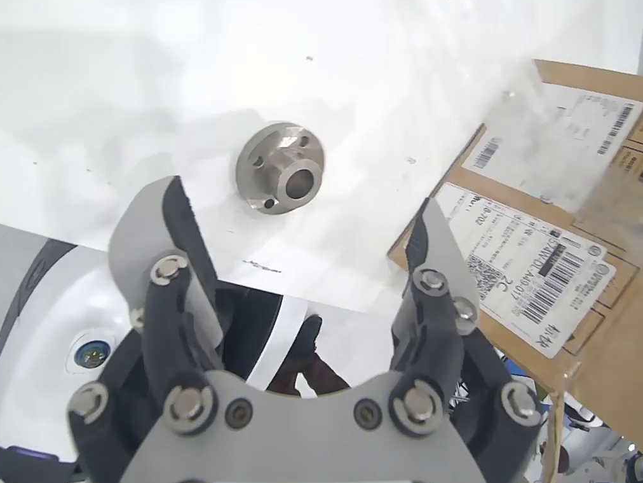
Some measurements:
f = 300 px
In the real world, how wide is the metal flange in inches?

1.9

